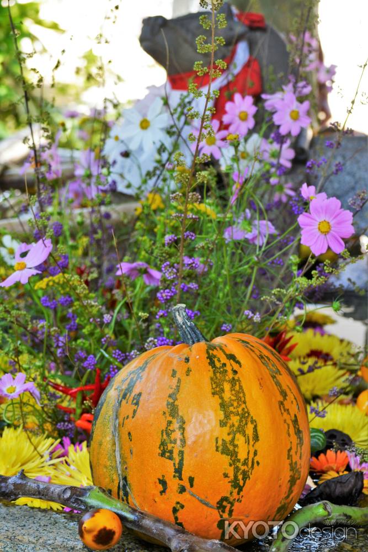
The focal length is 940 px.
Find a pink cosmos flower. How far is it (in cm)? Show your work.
Location: (325, 226)
Endpoints: (315, 254), (336, 197)
Span in pixels = √((336 − 315)² + (254 − 197)²) = 61 px
Physical span ≈ 6.6 cm
Depth = focal length × physical span / span in pixels = 940 × 6.6 / 61 = 101.7 cm
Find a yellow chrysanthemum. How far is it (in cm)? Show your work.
Location: (321, 346)
Endpoints: (291, 341), (354, 351)
Span in pixels = √((354 − 291)² + (351 − 341)²) = 64 px
Physical span ≈ 10.2 cm
Depth = focal length × physical span / span in pixels = 940 × 10.2 / 64 = 149.8 cm
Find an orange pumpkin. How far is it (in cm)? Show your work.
Location: (204, 434)
Endpoints: (93, 424), (308, 444)
Span in pixels = √((308 − 93)² + (444 − 424)²) = 216 px
Physical span ≈ 20.9 cm
Depth = focal length × physical span / span in pixels = 940 × 20.9 / 216 = 91.0 cm
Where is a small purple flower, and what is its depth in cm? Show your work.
Location: (138, 271)
Endpoints: (116, 266), (160, 277)
Span in pixels = √((160 − 116)² + (277 − 266)²) = 45 px
Physical span ≈ 5.8 cm
Depth = focal length × physical span / span in pixels = 940 × 5.8 / 45 = 121.2 cm
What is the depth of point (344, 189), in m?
1.976
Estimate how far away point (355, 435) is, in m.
1.143
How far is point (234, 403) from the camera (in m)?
0.902
